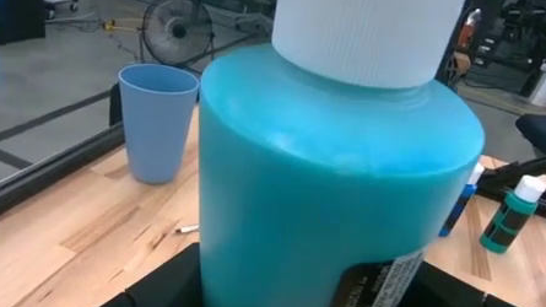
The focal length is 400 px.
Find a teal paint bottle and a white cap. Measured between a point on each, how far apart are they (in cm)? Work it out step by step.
Teal paint bottle: pixel (515, 211), depth ≈ 46.8 cm
White cap: pixel (529, 189), depth ≈ 45.5 cm
Difference in the image plane ≈ 2.7 cm
Depth difference = 46.8 − 45.5 = 1.3 cm
Total distance = √(difference in the image plane² + depth difference²) = √(2.7² + 1.3²) = 3.0 cm
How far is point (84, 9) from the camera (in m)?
4.00
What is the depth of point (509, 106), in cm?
367.0
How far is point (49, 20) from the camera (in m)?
3.56
